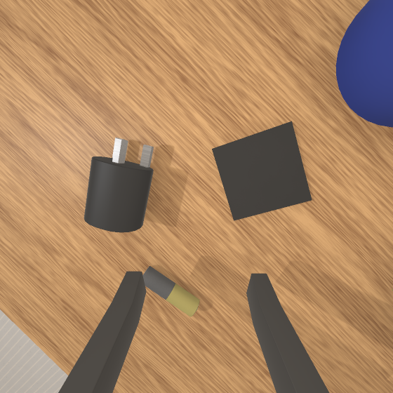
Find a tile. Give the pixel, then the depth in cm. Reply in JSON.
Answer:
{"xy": [262, 172], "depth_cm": 13.5}

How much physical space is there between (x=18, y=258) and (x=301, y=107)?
275 mm

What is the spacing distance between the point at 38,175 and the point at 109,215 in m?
0.098

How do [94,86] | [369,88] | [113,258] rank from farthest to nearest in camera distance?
[113,258] > [94,86] > [369,88]

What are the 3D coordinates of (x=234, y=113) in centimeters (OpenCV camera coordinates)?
(2.6, -5.8, 13.4)

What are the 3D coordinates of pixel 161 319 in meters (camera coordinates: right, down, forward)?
(-0.032, 0.110, 0.172)

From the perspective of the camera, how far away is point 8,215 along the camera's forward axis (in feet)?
0.588

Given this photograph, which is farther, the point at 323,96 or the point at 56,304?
the point at 56,304

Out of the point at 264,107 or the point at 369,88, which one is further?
the point at 264,107

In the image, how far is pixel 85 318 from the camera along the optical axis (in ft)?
0.608

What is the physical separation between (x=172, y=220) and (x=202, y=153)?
5.8 centimetres

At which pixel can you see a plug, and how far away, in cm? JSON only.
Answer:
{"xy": [118, 190], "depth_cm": 12.0}

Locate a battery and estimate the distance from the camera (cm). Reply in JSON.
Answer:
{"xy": [170, 291], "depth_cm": 15.1}

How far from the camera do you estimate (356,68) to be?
0.340 ft

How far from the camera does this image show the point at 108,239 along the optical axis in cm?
16.7

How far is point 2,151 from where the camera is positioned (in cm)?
16.9

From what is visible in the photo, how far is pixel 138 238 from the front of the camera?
0.532 feet

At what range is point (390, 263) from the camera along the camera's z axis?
13.5 centimetres

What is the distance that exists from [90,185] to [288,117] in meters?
0.138

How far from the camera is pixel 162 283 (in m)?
0.152
